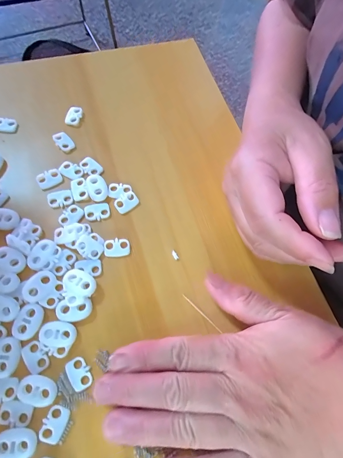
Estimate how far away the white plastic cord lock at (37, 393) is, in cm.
16.0
